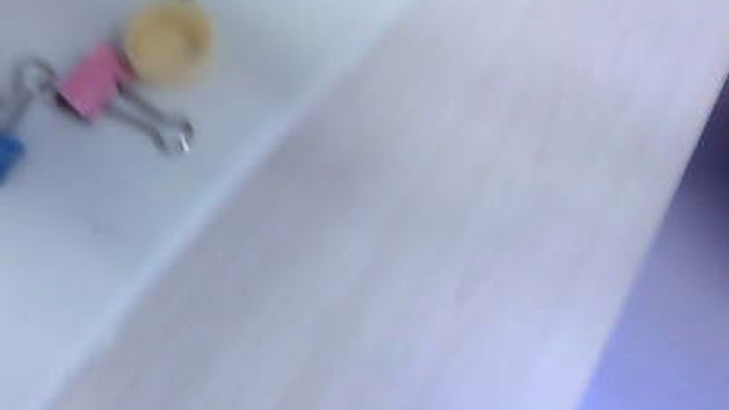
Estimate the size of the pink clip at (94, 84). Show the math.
Actual size ≈ 2.6 cm
Endpoints: (70, 106), (122, 59)
Apparent size = √((122 - 70)² + (106 - 59)²) = 70 px
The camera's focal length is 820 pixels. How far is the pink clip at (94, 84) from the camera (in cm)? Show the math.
Depth = focal length · actual size / apparent size = 820 · 2.6 / 70 = 30.5 cm
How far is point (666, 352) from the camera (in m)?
1.113
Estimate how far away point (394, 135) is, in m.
0.366
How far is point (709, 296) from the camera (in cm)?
115.8
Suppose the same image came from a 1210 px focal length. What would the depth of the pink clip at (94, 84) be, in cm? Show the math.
Depth = focal length · actual size / apparent size = 1210 · 2.6 / 70 = 44.9 cm
